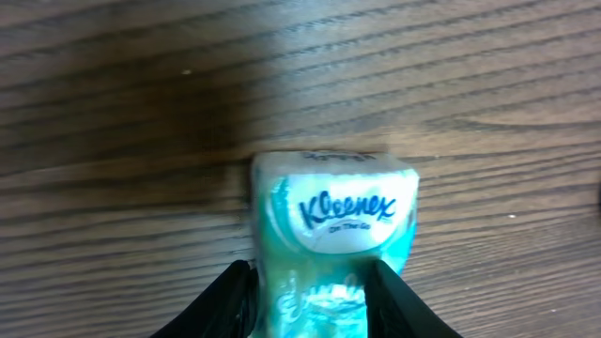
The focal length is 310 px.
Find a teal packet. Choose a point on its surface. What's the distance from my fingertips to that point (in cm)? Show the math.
Where the fingertips would meet: at (298, 277), depth: about 9.5 cm
Teal packet: at (334, 197), depth: about 8.6 cm
Forward = object depth - fingertip depth = 8.6 - 9.5 = -0.9 cm
Right of the fingertips: about 1.0 cm
Down from the fingertips: about -2.6 cm
Total distance = sqrt(forward^2 + right^2 + down^2) = sqrt((-0.9)^2 + 1.0^2 + (-2.6)^2) = 2.9 cm
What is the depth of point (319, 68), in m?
0.10
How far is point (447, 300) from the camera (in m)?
0.15
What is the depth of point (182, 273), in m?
0.12
